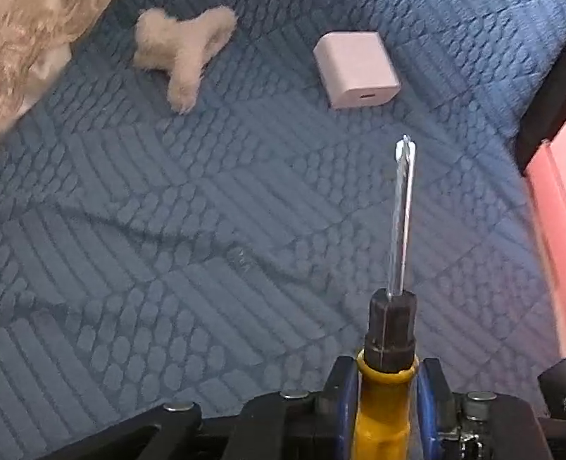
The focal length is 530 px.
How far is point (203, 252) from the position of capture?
28.0cm

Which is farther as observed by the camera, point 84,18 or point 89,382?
point 84,18

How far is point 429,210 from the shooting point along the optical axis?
340mm

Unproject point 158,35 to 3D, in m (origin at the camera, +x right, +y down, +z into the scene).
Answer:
(-0.091, -0.132, 0.342)

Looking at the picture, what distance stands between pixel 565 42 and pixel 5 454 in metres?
0.44

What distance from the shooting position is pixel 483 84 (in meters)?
0.40

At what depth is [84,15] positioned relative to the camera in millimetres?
354

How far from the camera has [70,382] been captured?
220 mm

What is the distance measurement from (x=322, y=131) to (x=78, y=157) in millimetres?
167

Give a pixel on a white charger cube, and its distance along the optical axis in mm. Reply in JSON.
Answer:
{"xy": [355, 69], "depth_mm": 372}

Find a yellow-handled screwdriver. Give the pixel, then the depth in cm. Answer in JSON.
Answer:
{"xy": [381, 418], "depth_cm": 12.8}

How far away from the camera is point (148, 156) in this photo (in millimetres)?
317

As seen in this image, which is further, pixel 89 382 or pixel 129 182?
pixel 129 182

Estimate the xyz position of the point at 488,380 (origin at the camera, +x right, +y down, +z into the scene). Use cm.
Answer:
(11.0, 8.2, 26.4)

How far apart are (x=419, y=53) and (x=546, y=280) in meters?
0.20

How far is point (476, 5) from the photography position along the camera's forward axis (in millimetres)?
358

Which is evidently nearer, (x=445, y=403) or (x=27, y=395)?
(x=445, y=403)

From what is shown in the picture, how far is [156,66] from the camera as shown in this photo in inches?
14.19

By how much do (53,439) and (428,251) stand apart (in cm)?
23.5

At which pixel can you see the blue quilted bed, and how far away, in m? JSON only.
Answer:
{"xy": [263, 199], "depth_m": 0.314}
